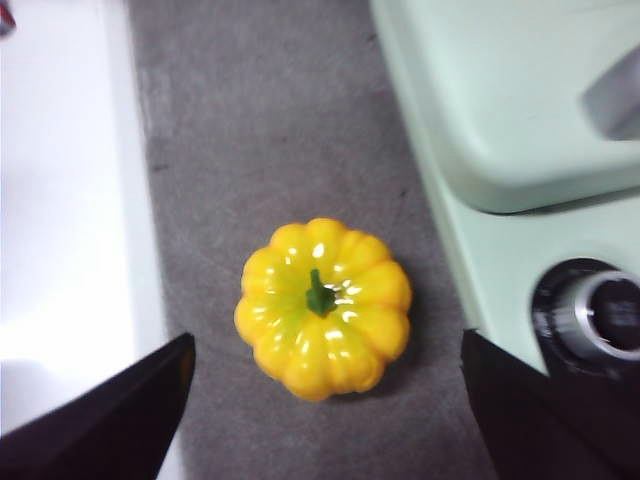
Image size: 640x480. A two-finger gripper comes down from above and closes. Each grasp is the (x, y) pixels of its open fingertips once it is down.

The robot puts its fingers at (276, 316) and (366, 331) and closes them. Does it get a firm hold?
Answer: No

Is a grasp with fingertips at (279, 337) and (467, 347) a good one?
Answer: No

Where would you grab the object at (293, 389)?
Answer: [[227, 321], [419, 299]]

